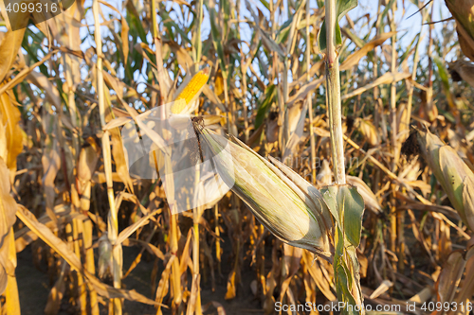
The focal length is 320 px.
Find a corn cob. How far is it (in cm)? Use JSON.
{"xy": [273, 194], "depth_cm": 41.8}
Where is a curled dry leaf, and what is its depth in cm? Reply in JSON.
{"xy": [75, 260], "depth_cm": 74.3}
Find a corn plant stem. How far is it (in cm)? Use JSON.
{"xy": [195, 243], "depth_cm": 79.6}
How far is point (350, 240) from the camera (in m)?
0.408
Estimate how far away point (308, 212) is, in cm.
42.3
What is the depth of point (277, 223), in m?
0.421
